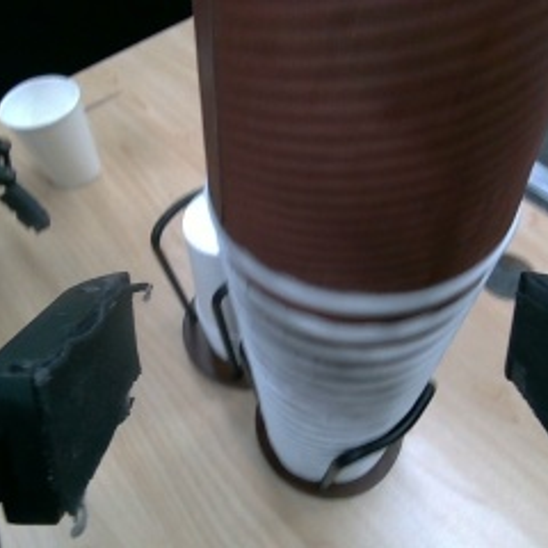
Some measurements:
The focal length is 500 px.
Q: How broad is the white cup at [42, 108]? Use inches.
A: About 2.5 inches.
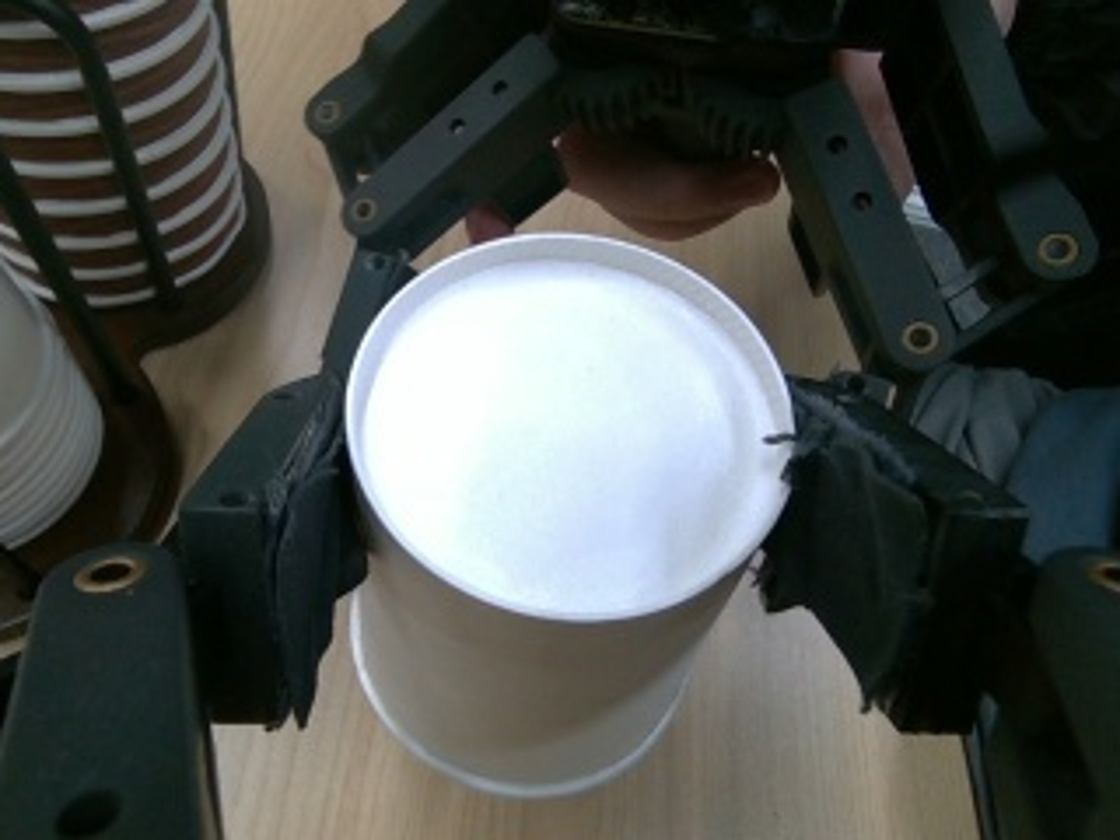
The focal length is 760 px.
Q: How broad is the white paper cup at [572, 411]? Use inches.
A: About 1.9 inches.
